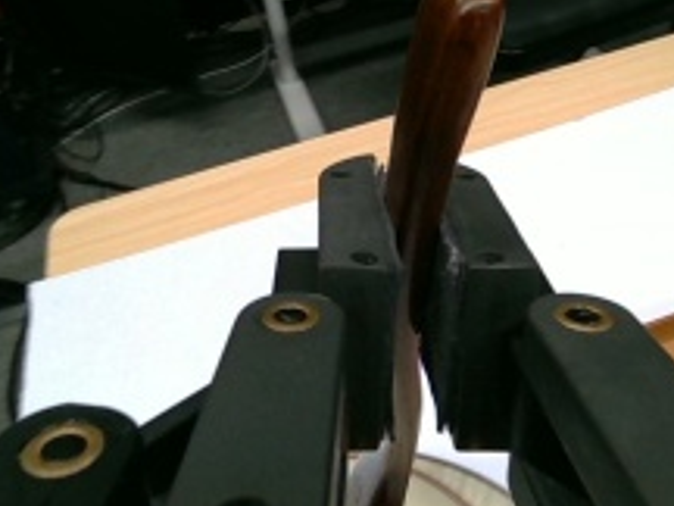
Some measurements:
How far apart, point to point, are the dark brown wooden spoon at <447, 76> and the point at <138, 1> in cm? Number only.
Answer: 178.7
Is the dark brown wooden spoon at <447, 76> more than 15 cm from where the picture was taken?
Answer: no
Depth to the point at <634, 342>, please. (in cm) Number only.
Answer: 7.0
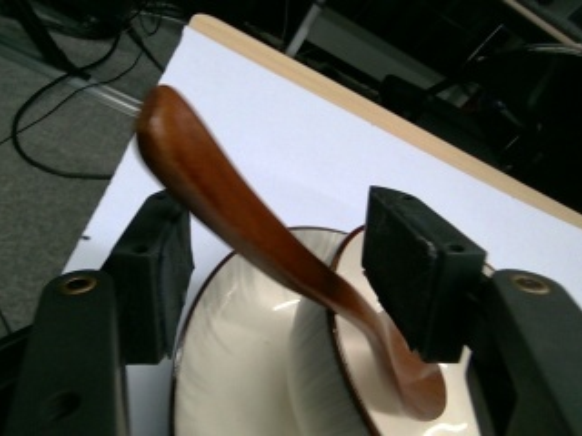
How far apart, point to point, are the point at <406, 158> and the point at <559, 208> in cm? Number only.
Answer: 36.0
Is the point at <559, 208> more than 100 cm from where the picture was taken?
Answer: no
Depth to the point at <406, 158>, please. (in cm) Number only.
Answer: 39.4
